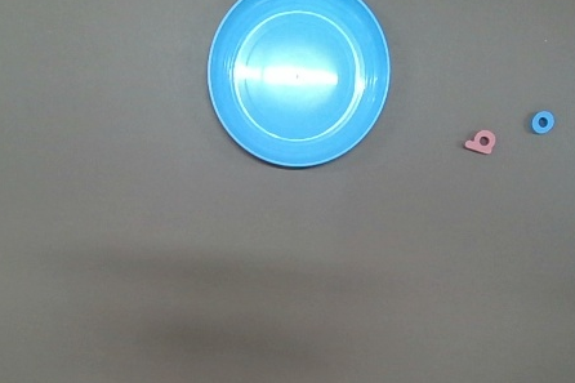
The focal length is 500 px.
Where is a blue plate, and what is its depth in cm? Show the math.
Pixel: (299, 54)
Opposite edges: (232, 137), (365, 4)
Size in pixels = √((365 - 232)² + (137 - 4)²) = 188 px
True size ≈ 19.7 cm
Distance from the camera = focal length × true size / size in pixels = 500 × 19.7 / 188 = 52.4 cm
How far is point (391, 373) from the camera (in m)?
0.637
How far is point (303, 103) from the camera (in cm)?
56.1
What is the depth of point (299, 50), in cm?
54.9
